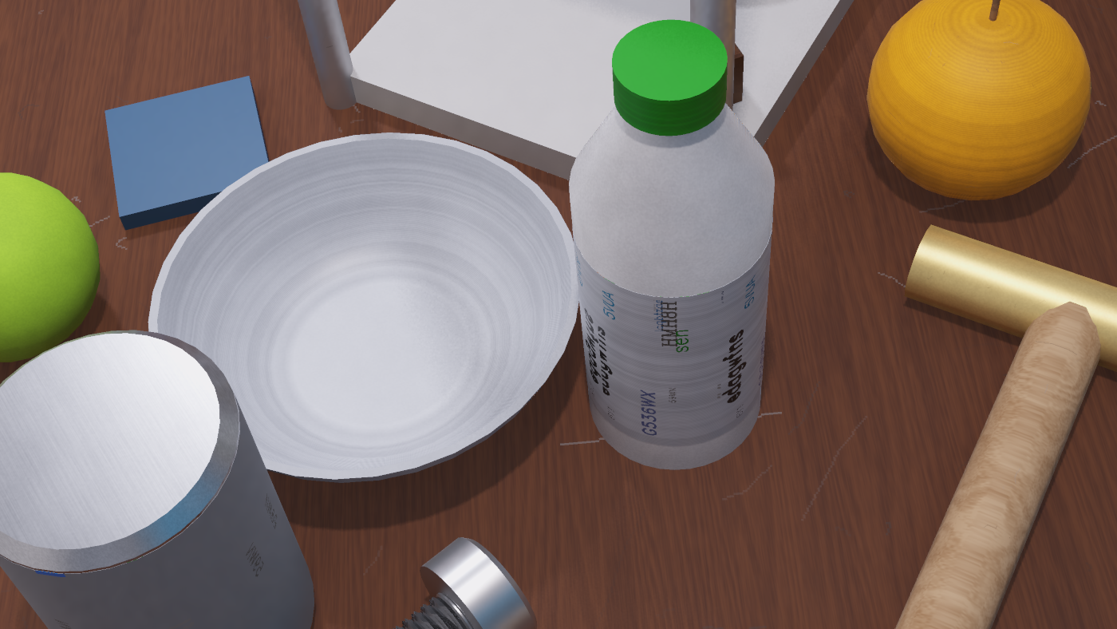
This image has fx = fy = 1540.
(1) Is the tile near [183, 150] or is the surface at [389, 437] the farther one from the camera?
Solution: tile near [183, 150]
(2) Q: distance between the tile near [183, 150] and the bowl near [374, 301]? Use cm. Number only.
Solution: 11.0
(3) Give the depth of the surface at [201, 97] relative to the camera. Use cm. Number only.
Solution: 61.8
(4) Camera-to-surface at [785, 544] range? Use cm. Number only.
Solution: 49.0
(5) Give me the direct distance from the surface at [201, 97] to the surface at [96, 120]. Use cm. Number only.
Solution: 4.6
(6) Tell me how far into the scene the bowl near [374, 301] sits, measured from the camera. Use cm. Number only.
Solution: 55.5
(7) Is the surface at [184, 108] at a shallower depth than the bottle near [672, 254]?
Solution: no
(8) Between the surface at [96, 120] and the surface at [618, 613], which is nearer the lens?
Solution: surface at [618, 613]
